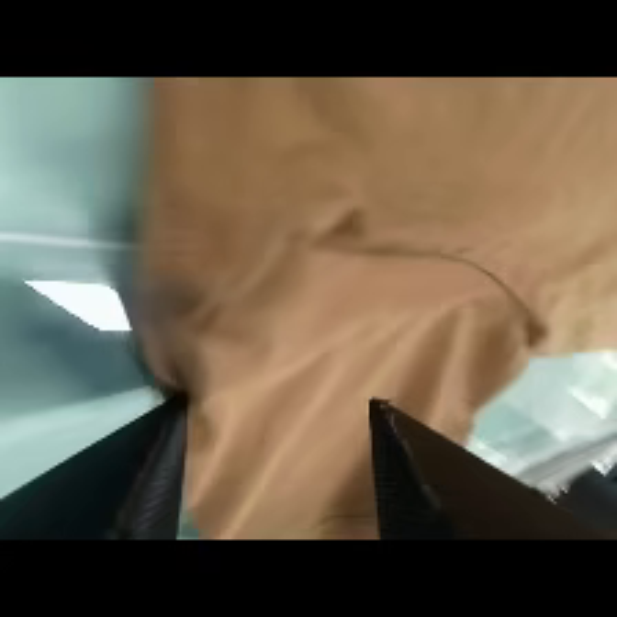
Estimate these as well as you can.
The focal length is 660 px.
The photo places the point at (67, 103) at a depth of 0.111 m.
